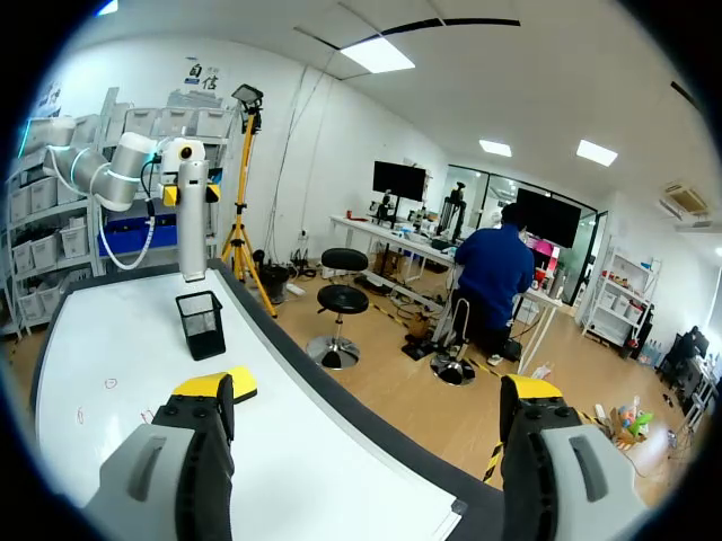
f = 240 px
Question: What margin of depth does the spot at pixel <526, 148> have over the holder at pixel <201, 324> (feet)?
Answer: 9

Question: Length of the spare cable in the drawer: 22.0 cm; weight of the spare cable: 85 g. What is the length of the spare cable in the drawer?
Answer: 22.0 cm

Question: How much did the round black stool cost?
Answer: The photo can't show what the stool cost, so I can't tell.

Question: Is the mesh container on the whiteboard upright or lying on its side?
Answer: Upright.

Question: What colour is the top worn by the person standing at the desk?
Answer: The person's top is blue.

